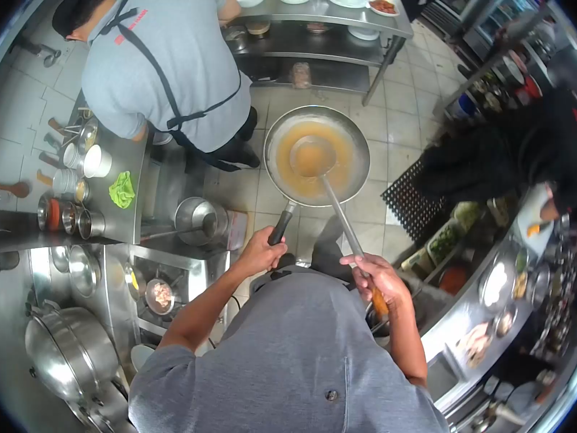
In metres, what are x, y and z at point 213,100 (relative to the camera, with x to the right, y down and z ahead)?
(-0.231, -0.357, 0.589)

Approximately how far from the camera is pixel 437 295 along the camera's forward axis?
75.8 centimetres

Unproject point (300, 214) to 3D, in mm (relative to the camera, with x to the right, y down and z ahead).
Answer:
(80, -12, 1476)

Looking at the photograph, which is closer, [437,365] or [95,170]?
[95,170]

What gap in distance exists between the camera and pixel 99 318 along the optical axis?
618 mm

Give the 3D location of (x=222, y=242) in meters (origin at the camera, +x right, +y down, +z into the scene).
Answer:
(-0.346, 0.137, 1.120)

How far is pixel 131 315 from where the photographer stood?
0.77 meters

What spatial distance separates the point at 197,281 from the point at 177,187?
0.55m

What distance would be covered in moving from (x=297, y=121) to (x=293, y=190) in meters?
0.20

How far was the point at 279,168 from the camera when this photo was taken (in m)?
0.62

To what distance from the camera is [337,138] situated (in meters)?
0.60

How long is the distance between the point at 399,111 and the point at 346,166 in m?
1.30

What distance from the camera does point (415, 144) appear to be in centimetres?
144.2

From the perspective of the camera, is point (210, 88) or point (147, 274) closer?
point (210, 88)

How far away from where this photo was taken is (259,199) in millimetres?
1513

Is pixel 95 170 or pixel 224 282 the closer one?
pixel 224 282

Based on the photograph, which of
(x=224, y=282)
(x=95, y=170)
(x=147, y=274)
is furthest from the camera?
(x=147, y=274)

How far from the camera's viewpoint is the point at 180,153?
108.5 centimetres

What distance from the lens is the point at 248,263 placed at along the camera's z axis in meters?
0.46

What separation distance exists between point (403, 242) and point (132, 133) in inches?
63.59

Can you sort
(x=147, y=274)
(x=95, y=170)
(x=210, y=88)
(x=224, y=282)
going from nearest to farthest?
1. (x=224, y=282)
2. (x=210, y=88)
3. (x=95, y=170)
4. (x=147, y=274)

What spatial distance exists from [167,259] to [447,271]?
1.32 m

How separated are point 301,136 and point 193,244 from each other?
0.69 metres
